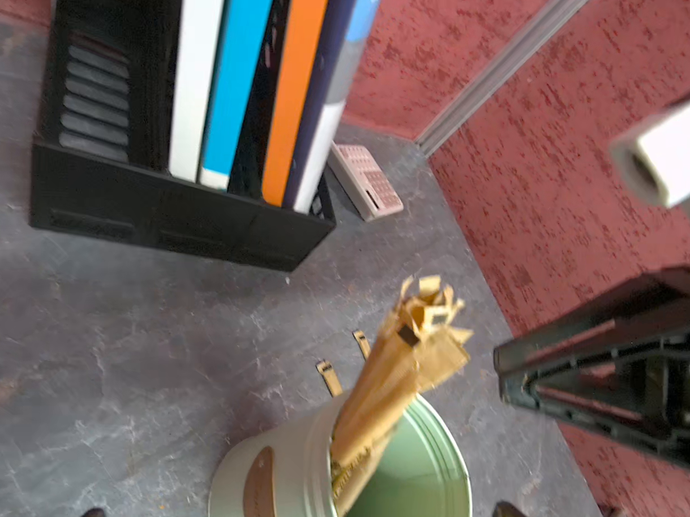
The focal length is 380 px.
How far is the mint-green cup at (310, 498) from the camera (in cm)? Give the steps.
Actual size ≈ 17.7 cm
Edge pixels: (210, 495), (470, 503)
Size in the image = √((470 − 210)² + (503 − 495)²) = 260 px
Distance from the camera = focal length × actual size ÷ size in the image = 380 × 17.7 ÷ 260 = 25.9 cm
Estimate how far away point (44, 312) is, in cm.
28.6
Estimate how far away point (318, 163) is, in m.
0.315
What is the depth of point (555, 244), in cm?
67.9
